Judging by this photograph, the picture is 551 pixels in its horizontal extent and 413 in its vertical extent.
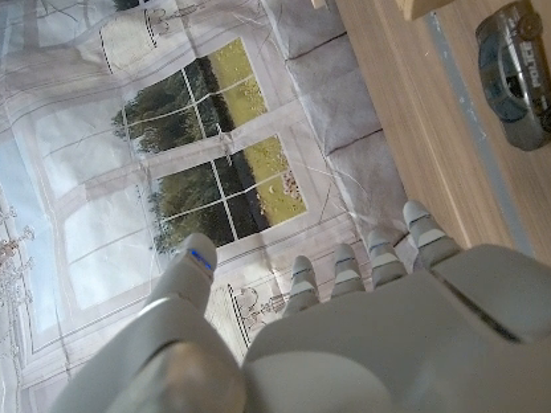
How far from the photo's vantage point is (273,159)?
528mm

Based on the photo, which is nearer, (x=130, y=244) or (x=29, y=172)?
(x=130, y=244)

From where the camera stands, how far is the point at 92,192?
0.54m

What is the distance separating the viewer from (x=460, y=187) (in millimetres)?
283

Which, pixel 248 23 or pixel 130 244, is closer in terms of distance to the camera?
pixel 130 244

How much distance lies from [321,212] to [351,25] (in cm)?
28.6

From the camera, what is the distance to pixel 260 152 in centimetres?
53.7

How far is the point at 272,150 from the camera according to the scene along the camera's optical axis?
20.99 inches

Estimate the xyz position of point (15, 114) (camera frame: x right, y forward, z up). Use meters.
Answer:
(-0.497, 0.628, 0.161)

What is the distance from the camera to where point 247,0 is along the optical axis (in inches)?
24.17

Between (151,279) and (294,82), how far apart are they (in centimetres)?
39.9

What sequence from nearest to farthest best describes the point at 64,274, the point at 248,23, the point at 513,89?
the point at 513,89 < the point at 64,274 < the point at 248,23

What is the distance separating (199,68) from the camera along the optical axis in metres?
0.60

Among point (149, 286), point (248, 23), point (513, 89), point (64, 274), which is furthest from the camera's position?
point (248, 23)

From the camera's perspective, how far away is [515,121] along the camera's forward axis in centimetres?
15.8

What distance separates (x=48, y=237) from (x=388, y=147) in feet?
2.08

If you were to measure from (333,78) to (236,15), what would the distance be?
0.764 ft

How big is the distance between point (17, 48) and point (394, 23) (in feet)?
2.54

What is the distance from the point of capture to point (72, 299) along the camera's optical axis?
0.53 meters

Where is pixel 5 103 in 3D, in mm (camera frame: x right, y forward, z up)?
(-522, 640, 182)

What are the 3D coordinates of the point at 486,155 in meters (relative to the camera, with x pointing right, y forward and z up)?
(0.170, 0.223, 0.038)

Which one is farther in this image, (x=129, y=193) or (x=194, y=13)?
(x=194, y=13)

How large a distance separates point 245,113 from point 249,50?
0.375ft
